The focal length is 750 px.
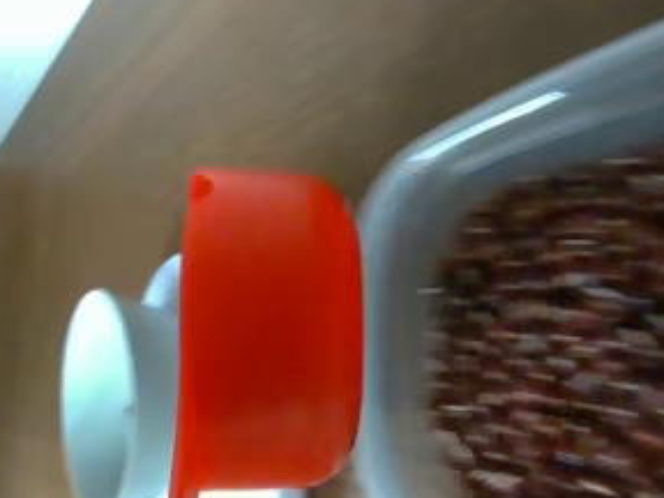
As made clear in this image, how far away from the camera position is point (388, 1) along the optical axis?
339 millimetres

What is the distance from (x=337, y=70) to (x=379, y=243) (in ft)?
0.567

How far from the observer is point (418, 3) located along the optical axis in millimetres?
323

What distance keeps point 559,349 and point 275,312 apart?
0.106 meters

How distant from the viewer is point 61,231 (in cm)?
75.8

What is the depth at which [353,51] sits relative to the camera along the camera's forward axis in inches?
14.05

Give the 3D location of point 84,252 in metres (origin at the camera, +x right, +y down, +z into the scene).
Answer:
(-0.237, 0.003, 0.691)

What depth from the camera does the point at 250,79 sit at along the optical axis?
0.437m

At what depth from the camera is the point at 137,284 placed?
0.568 metres

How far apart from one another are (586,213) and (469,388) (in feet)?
0.178

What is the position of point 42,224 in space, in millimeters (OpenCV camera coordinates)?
(-334, -29, 827)

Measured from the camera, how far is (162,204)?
1.760 feet

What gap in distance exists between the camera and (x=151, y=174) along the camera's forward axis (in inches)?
21.94

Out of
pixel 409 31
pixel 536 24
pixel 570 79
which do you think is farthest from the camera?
pixel 409 31

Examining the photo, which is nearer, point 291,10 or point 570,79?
point 570,79

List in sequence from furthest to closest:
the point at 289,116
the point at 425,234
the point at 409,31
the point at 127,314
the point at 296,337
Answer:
the point at 289,116 > the point at 127,314 > the point at 409,31 > the point at 425,234 > the point at 296,337

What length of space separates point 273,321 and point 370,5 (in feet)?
0.894

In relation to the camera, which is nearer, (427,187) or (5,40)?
(427,187)

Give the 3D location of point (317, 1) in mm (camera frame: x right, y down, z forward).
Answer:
(-9, -123, 385)

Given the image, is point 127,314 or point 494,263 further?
point 127,314

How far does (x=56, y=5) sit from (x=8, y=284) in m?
0.428

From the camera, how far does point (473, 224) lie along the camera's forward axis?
0.692 ft

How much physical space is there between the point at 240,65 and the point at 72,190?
1.167 feet
